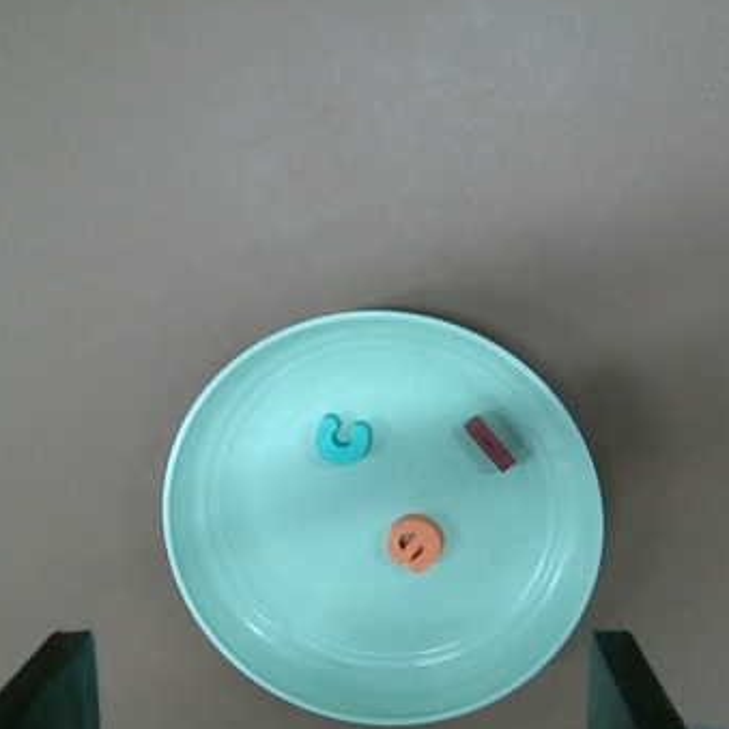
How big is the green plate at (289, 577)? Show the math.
True size ≈ 19.6 cm
Opposite edges: (164, 518), (601, 518)
Size in pixels = 601 − 164 = 437 px
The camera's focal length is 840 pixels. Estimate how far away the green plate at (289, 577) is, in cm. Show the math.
Depth = focal length × true size ÷ size in pixels = 840 × 19.6 ÷ 437 = 37.7 cm
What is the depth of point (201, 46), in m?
0.365
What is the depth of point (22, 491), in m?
0.408
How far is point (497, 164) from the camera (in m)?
0.365
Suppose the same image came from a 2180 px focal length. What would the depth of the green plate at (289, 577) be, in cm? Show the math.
Depth = focal length × true size ÷ size in pixels = 2180 × 19.6 ÷ 437 = 97.8 cm
